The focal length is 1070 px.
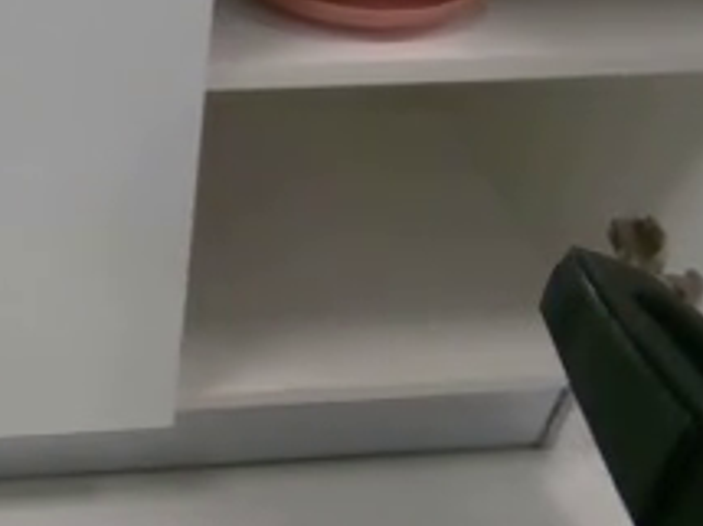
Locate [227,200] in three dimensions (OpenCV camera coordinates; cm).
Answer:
(-11.5, -5.8, 100.5)

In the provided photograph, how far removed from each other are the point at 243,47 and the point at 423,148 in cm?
43.7

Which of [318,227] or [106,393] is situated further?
[318,227]

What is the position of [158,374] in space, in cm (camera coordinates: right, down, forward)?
(-13.8, 8.1, 76.9)

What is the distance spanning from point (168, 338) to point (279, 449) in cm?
22.3

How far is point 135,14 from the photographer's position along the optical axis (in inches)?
23.80

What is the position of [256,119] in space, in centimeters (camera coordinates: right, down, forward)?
(-9.6, -14.3, 109.6)

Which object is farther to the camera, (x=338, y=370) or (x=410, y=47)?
(x=338, y=370)

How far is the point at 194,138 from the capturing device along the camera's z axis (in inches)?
25.92

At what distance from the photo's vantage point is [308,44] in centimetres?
70.9

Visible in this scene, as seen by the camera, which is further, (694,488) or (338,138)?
(338,138)

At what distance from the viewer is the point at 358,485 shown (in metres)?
0.935

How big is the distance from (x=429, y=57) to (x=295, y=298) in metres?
0.283

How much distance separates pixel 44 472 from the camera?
2.852 feet

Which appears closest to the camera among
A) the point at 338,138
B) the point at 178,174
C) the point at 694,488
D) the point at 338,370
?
the point at 694,488

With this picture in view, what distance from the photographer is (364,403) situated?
0.929 metres

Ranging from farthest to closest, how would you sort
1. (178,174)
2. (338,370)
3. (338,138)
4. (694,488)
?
(338,138) → (338,370) → (178,174) → (694,488)

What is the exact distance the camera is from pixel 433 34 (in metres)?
0.746

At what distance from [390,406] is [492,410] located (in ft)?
0.305

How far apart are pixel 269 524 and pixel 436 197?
1.167 ft

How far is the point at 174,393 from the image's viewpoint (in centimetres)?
78.4

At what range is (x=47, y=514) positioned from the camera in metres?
0.841

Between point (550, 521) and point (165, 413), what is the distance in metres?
0.352
